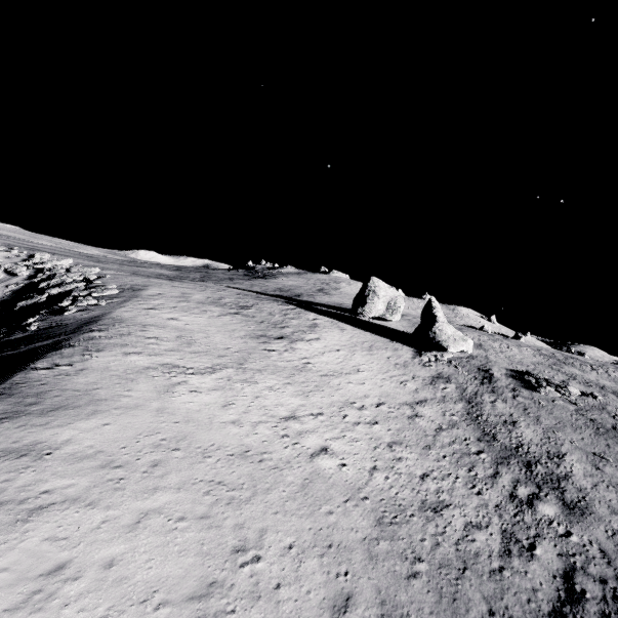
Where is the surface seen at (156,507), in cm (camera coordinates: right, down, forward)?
(-521, 683, 1118)

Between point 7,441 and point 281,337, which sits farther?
point 281,337

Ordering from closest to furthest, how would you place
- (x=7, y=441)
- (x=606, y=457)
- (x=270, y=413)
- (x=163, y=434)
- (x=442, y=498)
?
(x=7, y=441)
(x=163, y=434)
(x=442, y=498)
(x=270, y=413)
(x=606, y=457)

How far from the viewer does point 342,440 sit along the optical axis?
18977 mm

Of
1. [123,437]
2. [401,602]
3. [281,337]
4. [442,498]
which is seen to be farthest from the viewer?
[281,337]

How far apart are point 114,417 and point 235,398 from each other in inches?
262

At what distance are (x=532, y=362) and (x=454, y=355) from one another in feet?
38.2

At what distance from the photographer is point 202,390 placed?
63.8ft

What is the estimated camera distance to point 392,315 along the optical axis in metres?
48.5

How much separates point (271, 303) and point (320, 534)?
35510mm

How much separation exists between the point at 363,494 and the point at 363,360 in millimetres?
17333

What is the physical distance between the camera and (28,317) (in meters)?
29.1

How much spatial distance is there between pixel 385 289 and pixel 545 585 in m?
39.9

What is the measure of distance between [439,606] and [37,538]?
12.4m

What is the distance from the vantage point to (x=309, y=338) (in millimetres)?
34068

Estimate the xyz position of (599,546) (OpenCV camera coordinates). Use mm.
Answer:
(13538, 11124, 14760)

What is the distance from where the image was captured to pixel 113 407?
50.9ft

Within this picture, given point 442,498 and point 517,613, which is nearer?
point 517,613

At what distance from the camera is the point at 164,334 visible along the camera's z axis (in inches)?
998

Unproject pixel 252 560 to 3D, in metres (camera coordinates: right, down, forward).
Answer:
(-1.81, 8.13, 10.44)

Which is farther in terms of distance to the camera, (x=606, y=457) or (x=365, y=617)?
(x=606, y=457)

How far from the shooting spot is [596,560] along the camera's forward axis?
45.9 feet

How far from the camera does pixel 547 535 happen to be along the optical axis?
15.0 metres
